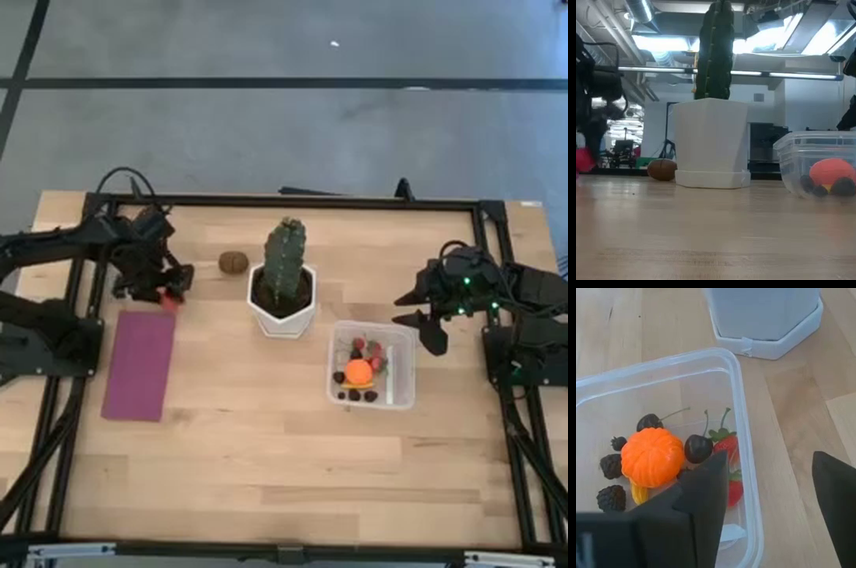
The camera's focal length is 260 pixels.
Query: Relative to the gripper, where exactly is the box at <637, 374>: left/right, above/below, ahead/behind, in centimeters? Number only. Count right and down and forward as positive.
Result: (-9.8, -2.4, +11.2)
